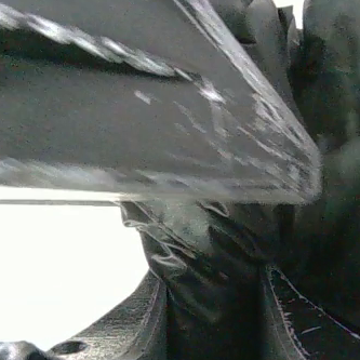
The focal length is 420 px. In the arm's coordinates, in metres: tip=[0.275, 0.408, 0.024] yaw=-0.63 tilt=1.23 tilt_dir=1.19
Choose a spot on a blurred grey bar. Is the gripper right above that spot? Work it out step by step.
Blurred grey bar: at (88, 89)
Where the gripper would land: (218, 269)
Gap right in the picture ≈ 0.021 m (measured in the arm's xy plane; from this camera angle, the point appears left of the landing spot)
Gap up in the picture ≈ 0.025 m
Picture right, in the arm's axes = (cos(yaw), sin(yaw)) = (cos(-0.63), sin(-0.63)) = (0.808, -0.589)
Picture up, in the arm's axes = (-sin(yaw), cos(yaw)) = (0.589, 0.808)
Move = gap right · picture right + gap up · picture up = 0.021 · (0.808, -0.589) + 0.025 · (0.589, 0.808) = (0.032, 0.008) m
Target = tip + move = (0.275, 0.408) + (0.032, 0.008) = (0.307, 0.416) m
Distance to move = √(0.032² + 0.008²) = 0.033 m
Lined up (within 0.02 m)? 0.033 ≥ 0.02, so no
